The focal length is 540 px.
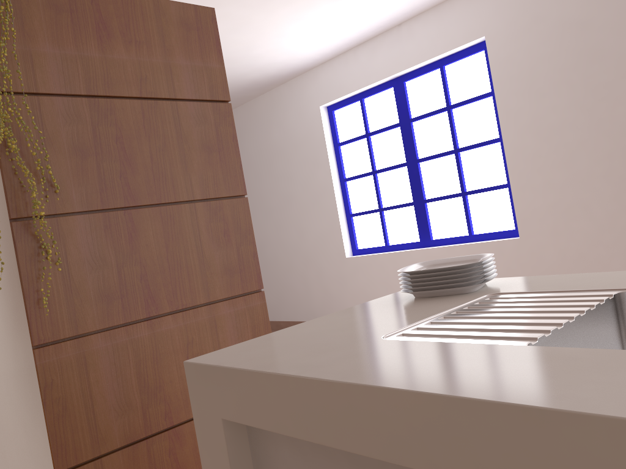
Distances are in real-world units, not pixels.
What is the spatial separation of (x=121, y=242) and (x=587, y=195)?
9.38ft

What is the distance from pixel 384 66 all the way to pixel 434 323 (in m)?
3.76

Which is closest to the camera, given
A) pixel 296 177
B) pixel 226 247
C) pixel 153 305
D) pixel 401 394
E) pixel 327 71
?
pixel 401 394

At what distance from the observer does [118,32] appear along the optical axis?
6.47 feet

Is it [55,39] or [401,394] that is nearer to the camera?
[401,394]

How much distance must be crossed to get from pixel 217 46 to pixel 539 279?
1.61 m

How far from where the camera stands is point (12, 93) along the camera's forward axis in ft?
5.44

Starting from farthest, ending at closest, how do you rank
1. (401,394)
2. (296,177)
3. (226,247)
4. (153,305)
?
(296,177), (226,247), (153,305), (401,394)

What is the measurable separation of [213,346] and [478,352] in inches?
58.4

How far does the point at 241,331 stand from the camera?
2.18 metres

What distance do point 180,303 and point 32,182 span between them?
660mm

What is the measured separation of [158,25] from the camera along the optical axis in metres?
2.08

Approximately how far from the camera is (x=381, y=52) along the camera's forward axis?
14.6 feet

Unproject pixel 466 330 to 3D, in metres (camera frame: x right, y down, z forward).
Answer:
(0.27, 0.17, 0.94)

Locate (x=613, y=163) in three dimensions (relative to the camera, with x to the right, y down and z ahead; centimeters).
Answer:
(182, -43, 329)

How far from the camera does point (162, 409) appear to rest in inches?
75.7

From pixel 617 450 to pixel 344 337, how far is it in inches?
22.9

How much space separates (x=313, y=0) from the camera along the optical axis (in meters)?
3.56

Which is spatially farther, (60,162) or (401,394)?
(60,162)

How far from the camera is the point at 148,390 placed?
190cm

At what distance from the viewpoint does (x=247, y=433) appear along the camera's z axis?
1.01m

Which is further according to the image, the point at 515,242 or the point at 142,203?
the point at 515,242

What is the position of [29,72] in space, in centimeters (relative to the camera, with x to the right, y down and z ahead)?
(-92, -52, 175)
